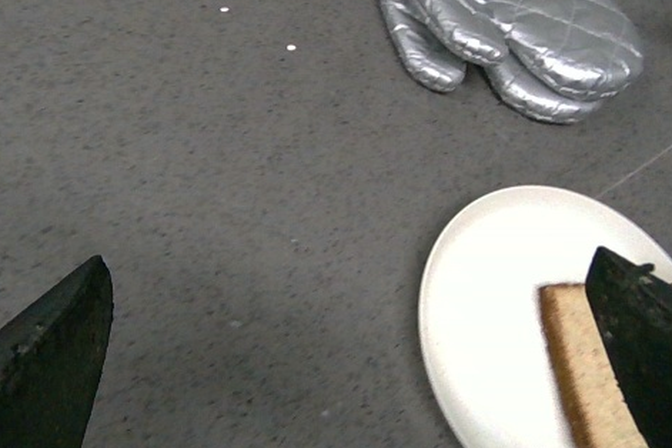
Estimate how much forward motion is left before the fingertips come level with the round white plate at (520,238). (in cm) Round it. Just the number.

21

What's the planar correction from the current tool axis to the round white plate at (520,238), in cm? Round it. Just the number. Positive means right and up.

[13, -15]

